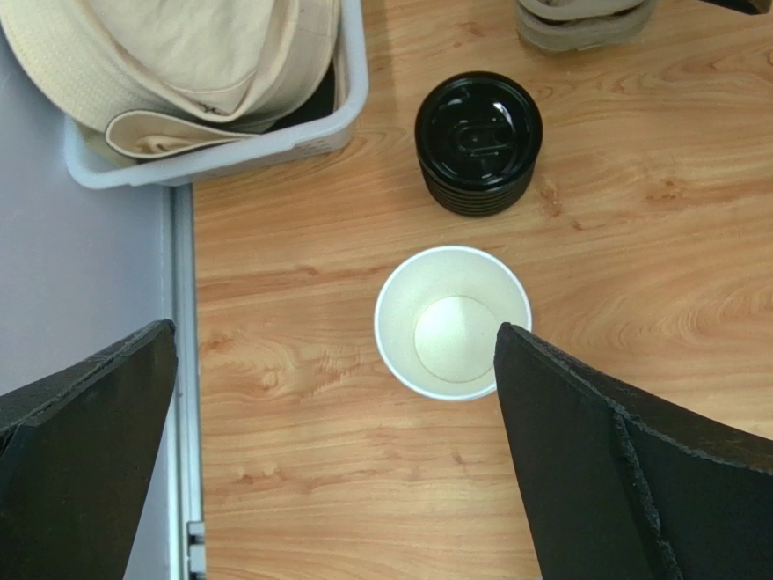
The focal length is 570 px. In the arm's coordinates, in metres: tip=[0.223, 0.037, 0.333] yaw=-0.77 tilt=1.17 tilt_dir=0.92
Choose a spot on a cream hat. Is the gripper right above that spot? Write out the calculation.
Cream hat: pixel (174, 31)
Where the gripper would land: (421, 391)
Gap right in the image ≈ -0.149 m
Gap up in the image ≈ 0.229 m
Image right, in the arm's axes = (cos(yaw), sin(yaw)) = (cos(-0.77), sin(-0.77)) = (0.718, -0.696)
Image up, in the arm's axes = (-sin(yaw), cos(yaw)) = (0.696, 0.718)
Move = gap right · image right + gap up · image up = -0.149 · (0.718, -0.696) + 0.229 · (0.696, 0.718) = (0.052, 0.268) m
Goal = tip + move = (0.223, 0.037) + (0.052, 0.268) = (0.275, 0.305) m
Length of the move = √(0.052² + 0.268²) = 0.273 m
Lined up (within 0.02 m)? 0.273 ≥ 0.02, so no
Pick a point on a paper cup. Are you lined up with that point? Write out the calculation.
Paper cup: pixel (452, 292)
Where the gripper would land: (421, 391)
Gap right in the image ≈ 0.016 m
Gap up in the image ≈ 0.073 m
Image right, in the arm's axes = (cos(yaw), sin(yaw)) = (cos(-0.77), sin(-0.77)) = (0.718, -0.696)
Image up, in the arm's axes = (-sin(yaw), cos(yaw)) = (0.696, 0.718)
Move = gap right · image right + gap up · image up = 0.016 · (0.718, -0.696) + 0.073 · (0.696, 0.718) = (0.062, 0.041) m
Goal = tip + move = (0.223, 0.037) + (0.062, 0.041) = (0.285, 0.078) m
Length of the move = √(0.062² + 0.041²) = 0.074 m
Lined up (within 0.02 m)? 0.074 ≥ 0.02, so no
